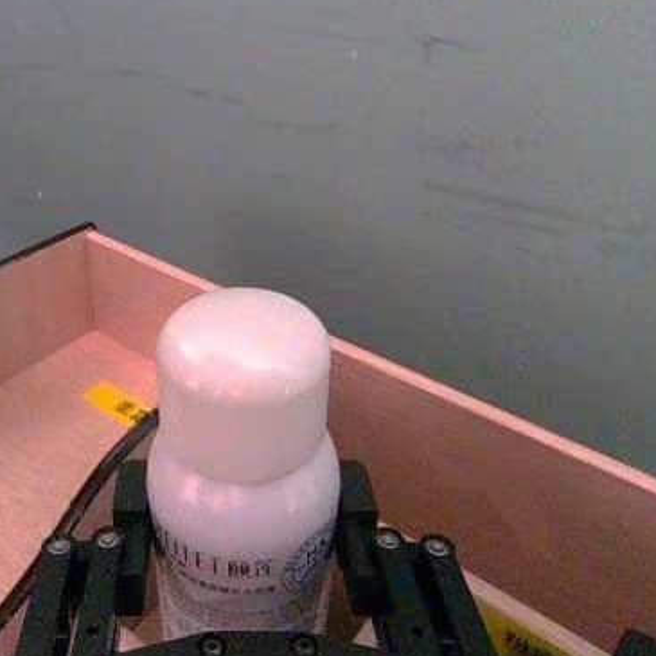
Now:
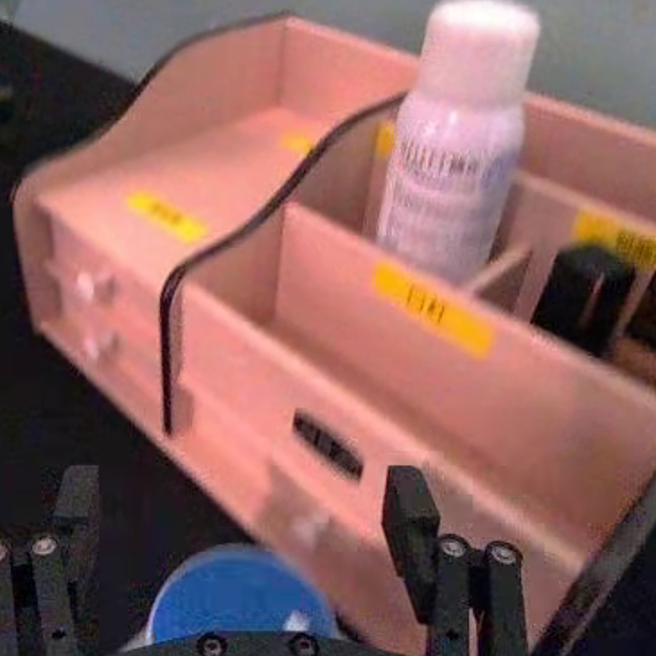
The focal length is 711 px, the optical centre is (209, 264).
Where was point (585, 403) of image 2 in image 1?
out of view
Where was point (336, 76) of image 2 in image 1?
[150, 305]
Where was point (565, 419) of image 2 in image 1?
out of view
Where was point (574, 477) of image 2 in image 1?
out of view
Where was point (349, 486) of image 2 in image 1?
out of view
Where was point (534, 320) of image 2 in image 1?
out of view
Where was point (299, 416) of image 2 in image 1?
out of view
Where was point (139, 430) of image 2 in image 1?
out of view
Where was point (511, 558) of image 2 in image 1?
on the gripper
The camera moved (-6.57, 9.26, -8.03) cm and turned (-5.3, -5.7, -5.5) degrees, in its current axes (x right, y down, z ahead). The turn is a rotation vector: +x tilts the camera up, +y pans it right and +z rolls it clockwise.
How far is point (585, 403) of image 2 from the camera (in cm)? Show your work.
Match in image 1: out of view, so can't triangulate
Estimated depth ≈ 22.1 cm
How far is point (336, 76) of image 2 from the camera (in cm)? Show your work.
Match in image 1: (150, 305)
Lens distortion: small
With the camera's turn undone = (150, 305) rotated by (5.3, 5.7, 5.5) degrees = (220, 237)
Shift in y = 237 − 76 = 161 px
Pixels from centre = 237 − 264 = -27 px
Depth = (focal length × move down − pixels from centre × move ahead) / shift = (711 × 9.26 − (-27) × (-8.03)) / 161 = (6583.86 − 216.81) / 161 = 6367.05 / 161 = 39.5 cm
